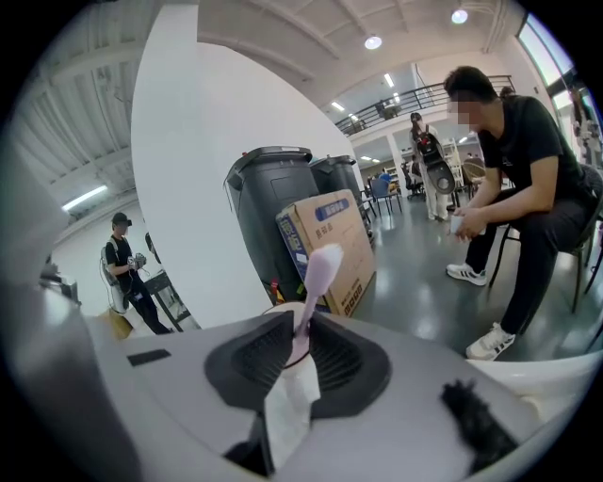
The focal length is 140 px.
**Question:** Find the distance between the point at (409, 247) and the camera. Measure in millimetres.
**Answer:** Close to 1292 millimetres.

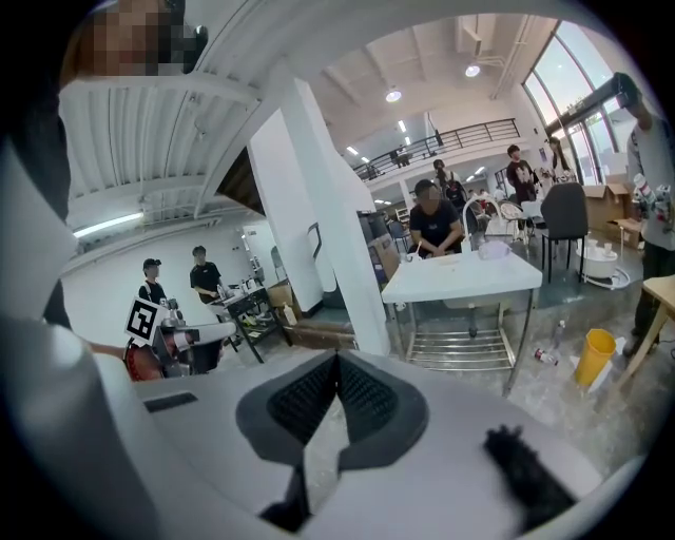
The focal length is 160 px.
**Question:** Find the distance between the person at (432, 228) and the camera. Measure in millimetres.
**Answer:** Close to 1330 millimetres.

